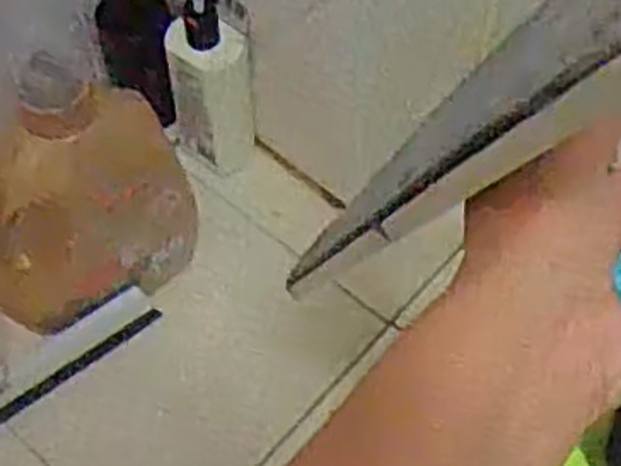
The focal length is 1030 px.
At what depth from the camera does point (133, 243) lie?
0.88 m

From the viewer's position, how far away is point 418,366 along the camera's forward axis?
0.30 metres

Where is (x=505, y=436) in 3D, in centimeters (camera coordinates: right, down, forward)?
(5.5, 5.7, 29.3)

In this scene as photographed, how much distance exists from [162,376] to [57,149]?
9.97 inches

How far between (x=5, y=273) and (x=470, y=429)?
599 millimetres

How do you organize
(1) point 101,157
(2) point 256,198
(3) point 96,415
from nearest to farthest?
(1) point 101,157, (3) point 96,415, (2) point 256,198

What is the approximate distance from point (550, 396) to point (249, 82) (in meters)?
0.68

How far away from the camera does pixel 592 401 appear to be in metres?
0.31

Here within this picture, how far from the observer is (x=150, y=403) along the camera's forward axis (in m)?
0.94

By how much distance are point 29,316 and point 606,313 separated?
0.62 meters

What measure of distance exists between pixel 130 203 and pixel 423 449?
603 millimetres

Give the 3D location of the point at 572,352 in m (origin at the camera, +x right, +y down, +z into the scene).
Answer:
(0.077, 0.035, 0.306)

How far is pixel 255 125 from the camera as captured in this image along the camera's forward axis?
970 millimetres

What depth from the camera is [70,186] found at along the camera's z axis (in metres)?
0.82

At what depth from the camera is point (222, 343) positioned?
98.9cm

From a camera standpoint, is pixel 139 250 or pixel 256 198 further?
pixel 256 198

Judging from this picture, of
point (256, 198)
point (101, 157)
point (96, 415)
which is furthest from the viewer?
point (256, 198)

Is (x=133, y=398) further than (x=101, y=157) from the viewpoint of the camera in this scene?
Yes

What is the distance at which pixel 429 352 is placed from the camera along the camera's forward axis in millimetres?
298

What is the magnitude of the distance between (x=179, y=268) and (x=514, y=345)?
2.118 feet

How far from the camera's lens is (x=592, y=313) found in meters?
0.32

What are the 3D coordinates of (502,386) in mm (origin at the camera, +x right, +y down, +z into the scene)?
(54, 43, 295)

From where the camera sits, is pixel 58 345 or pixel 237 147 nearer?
pixel 58 345
